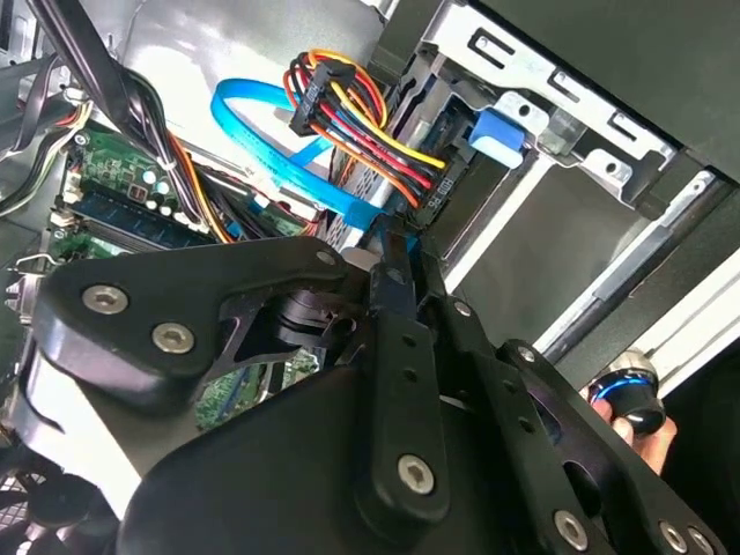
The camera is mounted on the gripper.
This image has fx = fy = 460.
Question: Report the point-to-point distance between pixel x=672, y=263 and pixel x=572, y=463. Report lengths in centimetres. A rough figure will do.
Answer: Somewhere around 8 centimetres.

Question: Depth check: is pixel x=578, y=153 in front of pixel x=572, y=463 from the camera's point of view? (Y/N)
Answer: N

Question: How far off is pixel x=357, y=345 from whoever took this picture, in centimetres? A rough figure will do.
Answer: Close to 9 centimetres.

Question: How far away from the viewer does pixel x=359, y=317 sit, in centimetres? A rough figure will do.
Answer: 11 centimetres, roughly.

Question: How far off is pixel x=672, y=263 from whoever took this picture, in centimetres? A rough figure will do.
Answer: Looks like 15 centimetres.

